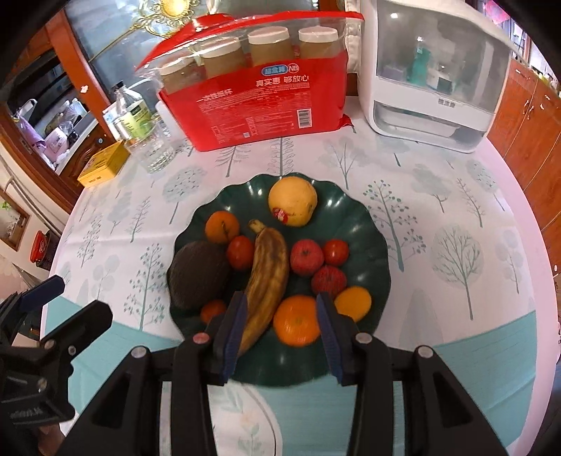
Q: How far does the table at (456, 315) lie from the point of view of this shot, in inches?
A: 6.8 in
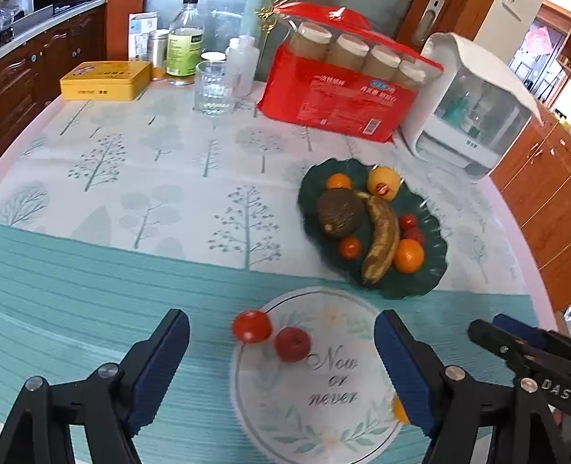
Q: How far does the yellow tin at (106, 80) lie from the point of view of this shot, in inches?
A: 15.9 in
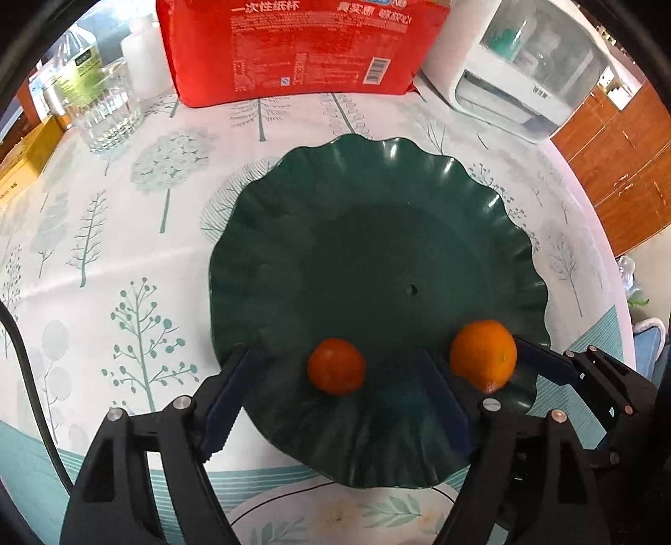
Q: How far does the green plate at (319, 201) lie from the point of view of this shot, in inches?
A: 6.5 in
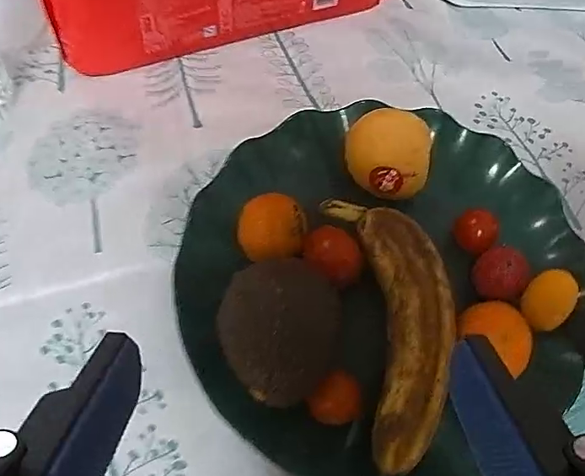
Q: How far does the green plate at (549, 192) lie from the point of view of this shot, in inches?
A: 11.9 in
